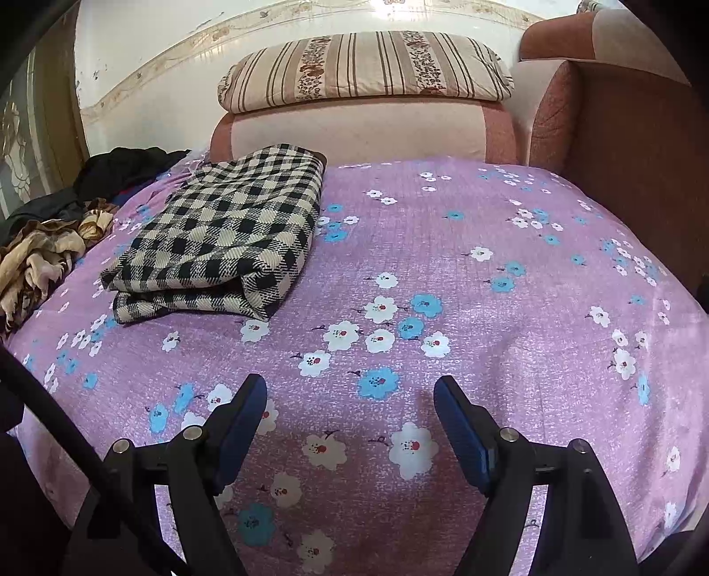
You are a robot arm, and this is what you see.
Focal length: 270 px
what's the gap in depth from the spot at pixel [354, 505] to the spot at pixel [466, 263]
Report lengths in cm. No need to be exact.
roughly 13 cm
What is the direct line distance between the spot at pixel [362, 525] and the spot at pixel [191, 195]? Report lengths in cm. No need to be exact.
roughly 34 cm
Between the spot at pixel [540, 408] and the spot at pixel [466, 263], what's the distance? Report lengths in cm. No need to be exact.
roughly 15 cm
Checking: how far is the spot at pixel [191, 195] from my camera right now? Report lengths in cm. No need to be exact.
roughly 26 cm
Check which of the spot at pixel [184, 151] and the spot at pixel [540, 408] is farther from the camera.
the spot at pixel [184, 151]
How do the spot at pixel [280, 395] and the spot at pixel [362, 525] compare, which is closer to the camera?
the spot at pixel [362, 525]
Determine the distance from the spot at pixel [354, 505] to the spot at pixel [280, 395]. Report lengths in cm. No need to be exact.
roughly 7 cm
